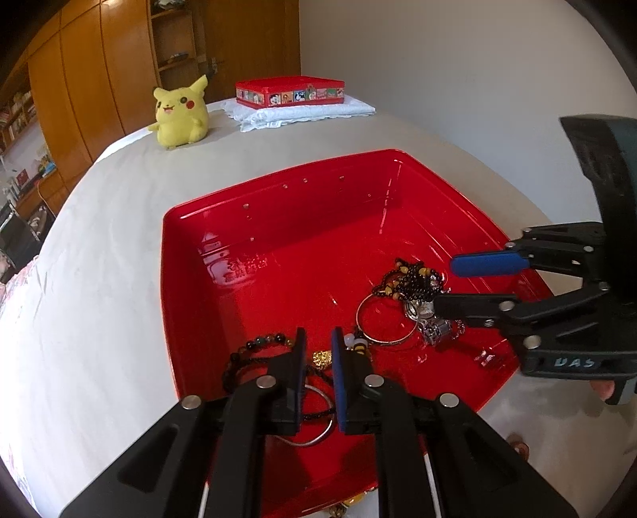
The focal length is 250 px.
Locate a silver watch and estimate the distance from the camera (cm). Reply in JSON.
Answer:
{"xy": [434, 329], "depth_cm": 16.4}

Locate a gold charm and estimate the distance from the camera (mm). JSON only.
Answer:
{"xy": [322, 358], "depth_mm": 170}

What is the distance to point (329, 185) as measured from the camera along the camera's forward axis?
0.238 meters

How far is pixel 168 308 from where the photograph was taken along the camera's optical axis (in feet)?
0.412

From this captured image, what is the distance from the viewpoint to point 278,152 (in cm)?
37.2

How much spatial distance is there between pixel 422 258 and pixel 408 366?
0.369 ft

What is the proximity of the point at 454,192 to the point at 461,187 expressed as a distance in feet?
0.574

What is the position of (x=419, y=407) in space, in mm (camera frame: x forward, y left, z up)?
(69, -35, -47)

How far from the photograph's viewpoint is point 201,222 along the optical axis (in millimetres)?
200

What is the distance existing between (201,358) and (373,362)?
0.396ft

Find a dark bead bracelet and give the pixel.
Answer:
(258, 344)

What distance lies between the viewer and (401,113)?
114.2 cm

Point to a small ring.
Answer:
(518, 448)

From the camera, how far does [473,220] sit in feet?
0.597

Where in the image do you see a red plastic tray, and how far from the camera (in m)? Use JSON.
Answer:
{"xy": [278, 238], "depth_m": 0.242}

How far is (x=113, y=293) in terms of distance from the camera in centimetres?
19.9

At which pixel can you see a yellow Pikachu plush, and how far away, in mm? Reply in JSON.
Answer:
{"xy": [178, 113], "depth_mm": 358}

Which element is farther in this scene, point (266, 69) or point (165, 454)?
point (266, 69)

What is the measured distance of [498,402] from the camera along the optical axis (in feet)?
0.448

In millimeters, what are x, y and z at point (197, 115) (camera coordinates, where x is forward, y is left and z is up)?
(391, 256, 329)

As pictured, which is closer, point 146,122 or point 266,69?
point 146,122

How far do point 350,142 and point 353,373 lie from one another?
16.42 inches

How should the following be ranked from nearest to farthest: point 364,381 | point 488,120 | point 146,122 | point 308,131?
point 364,381 < point 308,131 < point 488,120 < point 146,122
